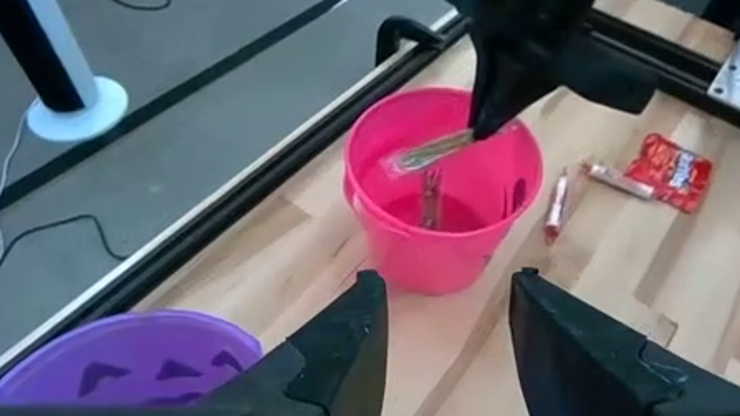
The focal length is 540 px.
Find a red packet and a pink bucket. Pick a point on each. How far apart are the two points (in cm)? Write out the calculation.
Red packet: pixel (667, 168), depth ≈ 54.9 cm
Pink bucket: pixel (427, 261), depth ≈ 39.0 cm
Difference across the image ≈ 26.6 cm
Depth difference = 54.9 - 39.0 = 15.9 cm
Distance = sqrt(difference across the image^2 + depth difference^2) = sqrt(26.6^2 + 15.9^2) = 31.0 cm
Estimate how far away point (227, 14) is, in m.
2.124
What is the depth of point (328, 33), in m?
2.065
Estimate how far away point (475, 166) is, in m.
0.473
